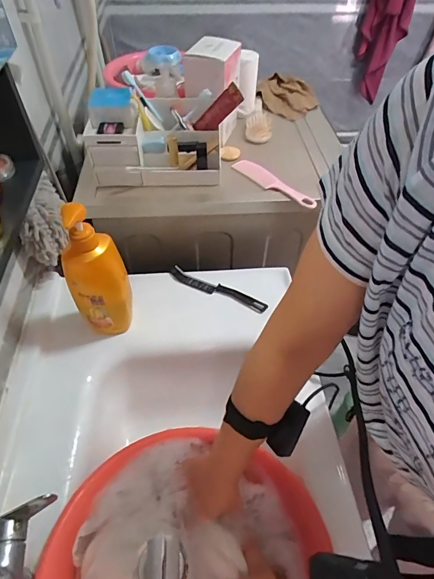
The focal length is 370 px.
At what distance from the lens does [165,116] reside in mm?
775

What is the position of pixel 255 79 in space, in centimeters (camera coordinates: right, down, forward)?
(9.4, -51.5, 90.1)

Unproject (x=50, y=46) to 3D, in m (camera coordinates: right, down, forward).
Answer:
(-0.434, -0.635, 0.960)

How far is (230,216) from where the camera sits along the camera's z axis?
0.778 meters

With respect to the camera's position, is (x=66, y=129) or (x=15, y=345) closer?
(x=15, y=345)

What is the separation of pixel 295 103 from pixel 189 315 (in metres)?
0.665

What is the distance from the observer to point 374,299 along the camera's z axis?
31.0cm

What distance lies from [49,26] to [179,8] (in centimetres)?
75.6

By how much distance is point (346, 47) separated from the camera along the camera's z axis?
6.515 ft

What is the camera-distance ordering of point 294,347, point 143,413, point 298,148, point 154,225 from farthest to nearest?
point 298,148 > point 154,225 > point 143,413 > point 294,347

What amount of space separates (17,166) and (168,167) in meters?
0.318

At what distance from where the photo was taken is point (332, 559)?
363mm

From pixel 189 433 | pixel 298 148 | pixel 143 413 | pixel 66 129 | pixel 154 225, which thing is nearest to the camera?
pixel 189 433

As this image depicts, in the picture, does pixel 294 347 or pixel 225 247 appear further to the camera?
pixel 225 247

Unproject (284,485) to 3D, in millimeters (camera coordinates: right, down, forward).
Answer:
(102, 298, 559)

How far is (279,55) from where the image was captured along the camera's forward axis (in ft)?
5.838

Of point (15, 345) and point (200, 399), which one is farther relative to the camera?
point (200, 399)

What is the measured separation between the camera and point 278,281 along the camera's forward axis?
29.65 inches

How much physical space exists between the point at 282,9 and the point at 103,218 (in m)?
1.477

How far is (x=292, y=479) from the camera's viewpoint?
562 mm

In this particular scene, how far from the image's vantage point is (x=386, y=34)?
5.581 feet

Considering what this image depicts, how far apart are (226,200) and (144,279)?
9.18 inches

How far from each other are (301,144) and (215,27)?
0.621m
